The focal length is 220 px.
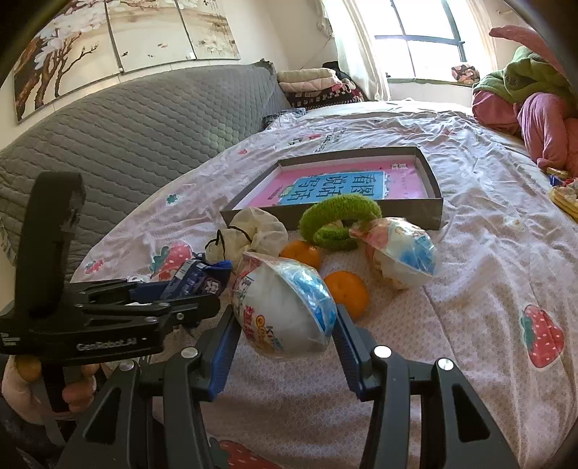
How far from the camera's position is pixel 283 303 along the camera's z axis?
9.0 centimetres

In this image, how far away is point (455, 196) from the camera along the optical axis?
0.771 feet

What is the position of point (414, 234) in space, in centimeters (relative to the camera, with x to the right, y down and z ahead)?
(9.0, -1.3, 13.9)

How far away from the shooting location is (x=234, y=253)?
0.197 m

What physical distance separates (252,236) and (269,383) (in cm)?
13.4

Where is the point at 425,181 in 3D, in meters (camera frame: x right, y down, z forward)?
(0.203, -0.104, 0.268)

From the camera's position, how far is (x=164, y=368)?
0.061m

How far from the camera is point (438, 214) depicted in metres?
0.196

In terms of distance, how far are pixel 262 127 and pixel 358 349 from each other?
1.515m

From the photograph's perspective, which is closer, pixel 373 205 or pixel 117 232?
pixel 373 205

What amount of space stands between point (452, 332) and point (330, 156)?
396mm

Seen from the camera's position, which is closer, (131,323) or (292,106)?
(131,323)

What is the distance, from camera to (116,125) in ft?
1.768

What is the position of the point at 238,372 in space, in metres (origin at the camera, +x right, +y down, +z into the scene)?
(-0.037, 0.091, 0.149)

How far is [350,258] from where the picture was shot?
0.209 meters

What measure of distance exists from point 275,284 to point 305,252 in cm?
10.9

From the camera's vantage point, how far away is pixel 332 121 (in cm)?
77.9

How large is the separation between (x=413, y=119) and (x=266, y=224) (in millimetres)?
748

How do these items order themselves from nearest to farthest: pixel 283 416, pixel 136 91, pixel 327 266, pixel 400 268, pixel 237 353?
1. pixel 283 416
2. pixel 400 268
3. pixel 237 353
4. pixel 327 266
5. pixel 136 91

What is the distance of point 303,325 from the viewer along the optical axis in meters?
0.087

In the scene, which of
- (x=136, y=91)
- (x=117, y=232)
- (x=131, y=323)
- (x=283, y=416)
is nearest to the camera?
(x=131, y=323)

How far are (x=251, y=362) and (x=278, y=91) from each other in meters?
1.983

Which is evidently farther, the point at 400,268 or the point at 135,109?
the point at 135,109
